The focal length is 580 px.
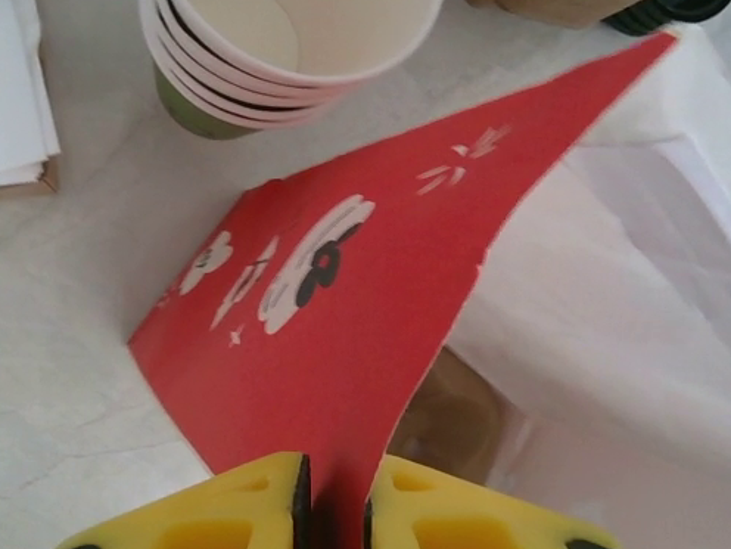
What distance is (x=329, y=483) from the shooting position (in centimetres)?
8.6

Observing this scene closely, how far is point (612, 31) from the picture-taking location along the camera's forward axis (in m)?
0.436

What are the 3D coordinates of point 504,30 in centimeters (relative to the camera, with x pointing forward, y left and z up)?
(39.8, -9.5, 16.7)

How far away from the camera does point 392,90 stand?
36.6 cm

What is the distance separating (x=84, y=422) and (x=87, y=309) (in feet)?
0.200

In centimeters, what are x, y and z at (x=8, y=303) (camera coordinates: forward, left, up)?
(28.3, 18.3, -1.5)

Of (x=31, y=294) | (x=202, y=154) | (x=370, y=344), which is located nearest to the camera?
(x=370, y=344)

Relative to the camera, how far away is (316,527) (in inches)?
3.33

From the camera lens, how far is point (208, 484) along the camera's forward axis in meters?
0.076

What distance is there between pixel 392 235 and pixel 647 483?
0.664 feet

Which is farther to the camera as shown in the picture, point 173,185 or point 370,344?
point 173,185

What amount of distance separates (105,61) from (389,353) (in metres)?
0.279

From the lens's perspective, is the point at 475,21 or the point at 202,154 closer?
the point at 202,154

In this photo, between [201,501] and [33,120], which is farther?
[33,120]

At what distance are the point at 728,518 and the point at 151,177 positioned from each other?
302 mm

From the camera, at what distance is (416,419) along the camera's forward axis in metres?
0.342

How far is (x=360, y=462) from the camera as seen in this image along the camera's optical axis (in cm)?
8.1

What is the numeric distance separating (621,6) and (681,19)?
8.8cm

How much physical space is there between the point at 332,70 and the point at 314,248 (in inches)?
4.77

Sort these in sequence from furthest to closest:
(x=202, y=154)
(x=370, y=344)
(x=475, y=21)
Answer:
(x=475, y=21) → (x=202, y=154) → (x=370, y=344)

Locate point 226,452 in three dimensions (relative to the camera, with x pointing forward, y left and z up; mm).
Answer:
(126, 31, -39)

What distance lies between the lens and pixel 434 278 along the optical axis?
0.094 metres

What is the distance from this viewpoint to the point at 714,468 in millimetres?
231
